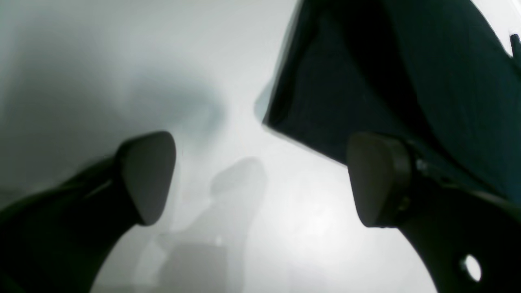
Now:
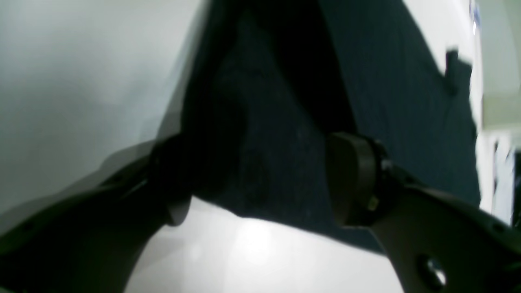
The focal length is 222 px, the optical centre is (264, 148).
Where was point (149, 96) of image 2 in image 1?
[260, 75]
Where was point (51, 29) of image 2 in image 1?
[216, 41]
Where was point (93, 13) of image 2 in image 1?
[233, 31]
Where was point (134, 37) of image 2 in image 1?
[252, 41]
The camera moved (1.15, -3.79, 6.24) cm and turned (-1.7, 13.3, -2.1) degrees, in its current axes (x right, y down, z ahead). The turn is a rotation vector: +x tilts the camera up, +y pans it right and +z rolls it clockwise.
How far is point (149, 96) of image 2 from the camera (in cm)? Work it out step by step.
Same point in image 1: (260, 75)
Lens distortion: small
With the camera's turn undone = (260, 75) rotated by (1.7, -13.3, 2.1) degrees = (210, 64)
Disparity in x = 210 - 149 = 61 px
Pixels from centre = 210 - 264 = -54 px
Depth = (focal length × move right - pixels from centre × move ahead) / disparity = (222 × 1.15 - (-54) × 6.24) / 61 = (255.3 - (-336.96)) / 61 = 592.26 / 61 = 9.7 cm
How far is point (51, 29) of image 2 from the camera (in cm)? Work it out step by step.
Same point in image 1: (216, 41)
Lens distortion: too large to triangulate
Depth by eye ≈ 7.7 cm
